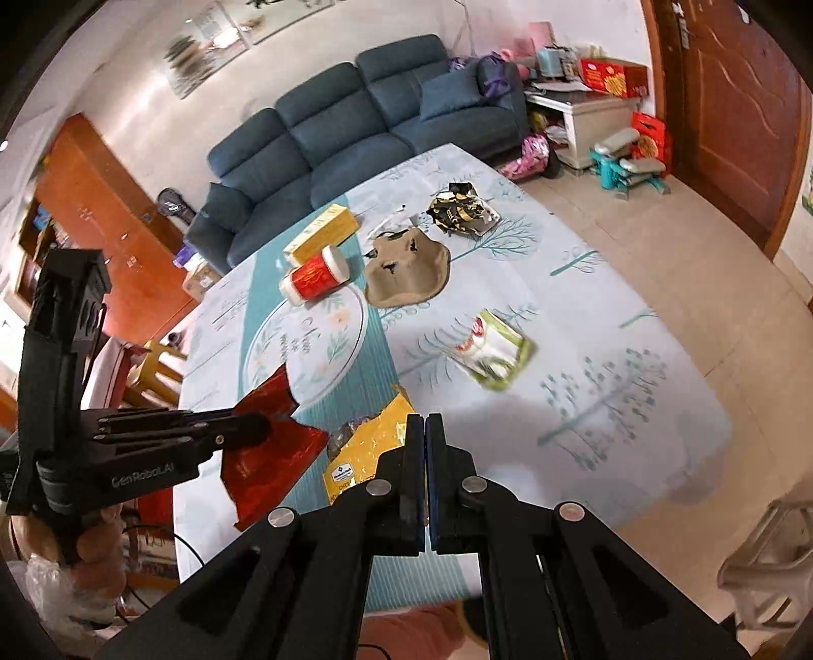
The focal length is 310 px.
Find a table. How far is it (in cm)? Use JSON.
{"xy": [636, 407], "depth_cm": 19.8}
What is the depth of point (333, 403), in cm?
30.2
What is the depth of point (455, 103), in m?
1.286
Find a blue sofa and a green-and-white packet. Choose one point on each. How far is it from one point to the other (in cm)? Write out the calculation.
Blue sofa: at (356, 137), depth ≈ 160.3 cm
Green-and-white packet: at (489, 350), depth ≈ 26.9 cm
Gap across the image ≈ 140.8 cm
Depth gap = 160.3 - 26.9 = 133.4 cm
Distance = sqrt(gap across the image^2 + depth gap^2) = sqrt(140.8^2 + 133.4^2) = 194.0 cm
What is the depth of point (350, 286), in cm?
39.0
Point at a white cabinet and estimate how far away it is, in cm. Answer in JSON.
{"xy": [584, 123], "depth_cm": 110.6}
